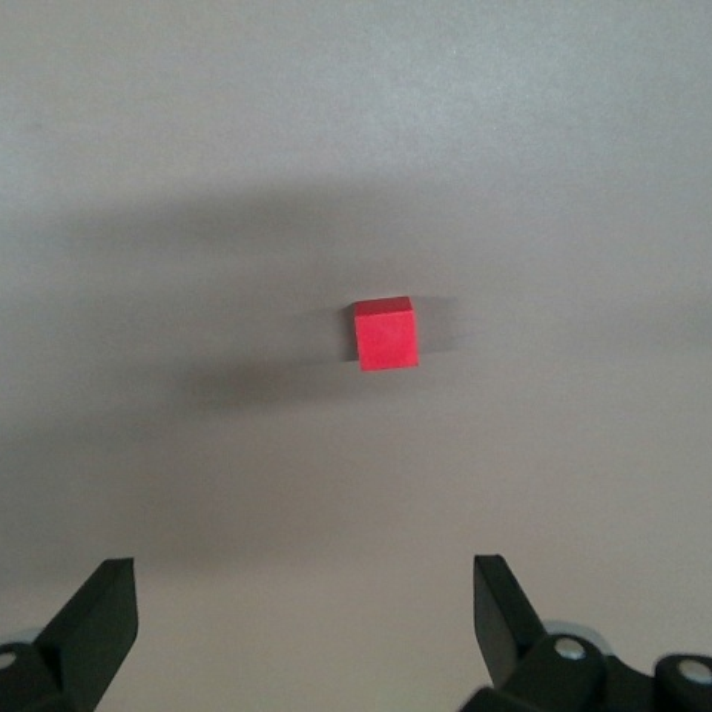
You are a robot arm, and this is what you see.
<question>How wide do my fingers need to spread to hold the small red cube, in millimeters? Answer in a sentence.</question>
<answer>I'd estimate 36mm.</answer>
